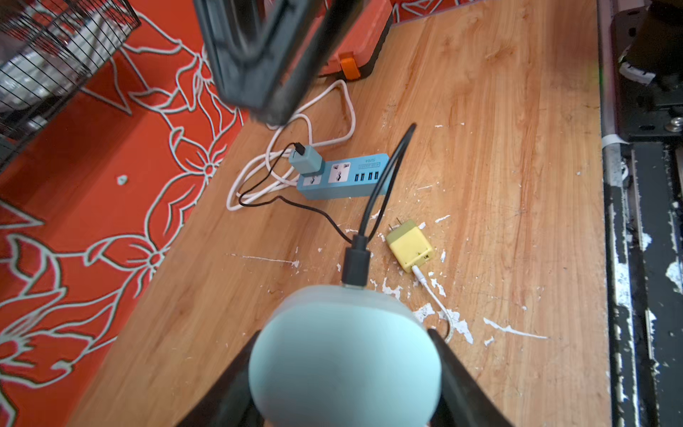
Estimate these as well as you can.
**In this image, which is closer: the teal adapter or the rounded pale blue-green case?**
Going with the rounded pale blue-green case.

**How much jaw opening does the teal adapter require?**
Approximately 5.4 cm.

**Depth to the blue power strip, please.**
I'd estimate 36.6 cm.

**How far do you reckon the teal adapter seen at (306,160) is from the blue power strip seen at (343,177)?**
The distance is about 6.1 cm.

